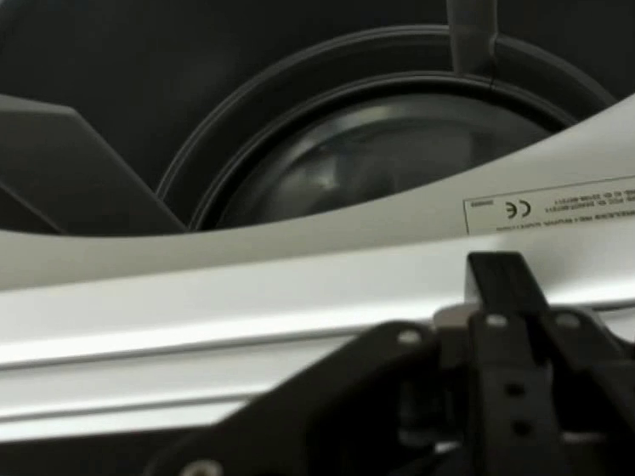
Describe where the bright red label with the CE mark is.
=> The label with the CE mark is grey rather than bright red, and it is on the pale rim at the right side.
farther from camera: the point at (85, 461) than the spot at pixel (4, 180)?
=> No.
Which lies at the greater depth: the spot at pixel (172, 475) or the spot at pixel (182, 94)?
=> spot at pixel (182, 94)
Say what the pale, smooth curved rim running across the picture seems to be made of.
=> Plastic or painted metal
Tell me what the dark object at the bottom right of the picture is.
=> It looks like the black gripper of the robot or hand-held device.
